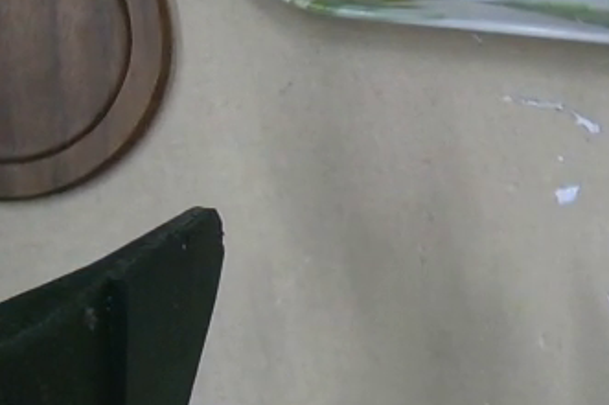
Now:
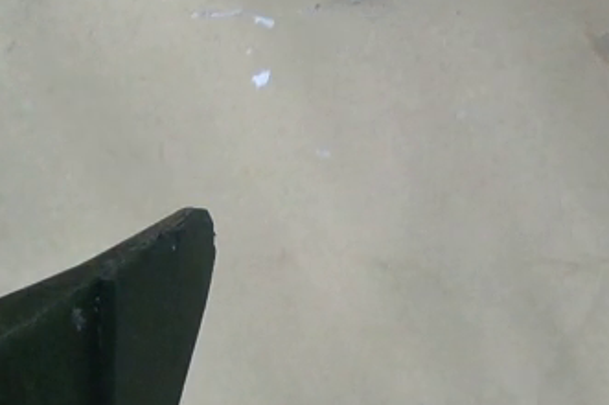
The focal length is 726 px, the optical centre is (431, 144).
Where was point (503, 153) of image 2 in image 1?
out of view
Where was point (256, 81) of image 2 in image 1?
[559, 197]
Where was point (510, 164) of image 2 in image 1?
out of view
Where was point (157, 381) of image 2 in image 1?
on the gripper
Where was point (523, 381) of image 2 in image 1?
out of view
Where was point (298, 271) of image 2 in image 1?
out of view
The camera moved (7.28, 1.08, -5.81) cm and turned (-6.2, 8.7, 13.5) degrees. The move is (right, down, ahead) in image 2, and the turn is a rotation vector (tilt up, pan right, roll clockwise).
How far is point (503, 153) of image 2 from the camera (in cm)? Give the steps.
Match in image 1: out of view, so can't triangulate
Depth ≈ 30.6 cm
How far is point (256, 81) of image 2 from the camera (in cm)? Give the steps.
Match in image 1: (559, 197)
Lens distortion: small
Without the rotation = (559, 197) rotated by (6.2, -8.7, -13.5) degrees = (448, 101)
Shift in x = 448 − 256 = 192 px
Pixels from centre = 448 − 431 = 17 px
Depth = (focal length × move right − pixels from centre × move ahead) ÷ shift = (726 × 7.28 − 17 × (-5.81)) ÷ 192 = (5285.28 − (-98.77)) ÷ 192 = 5384.05 ÷ 192 = 28.0 cm
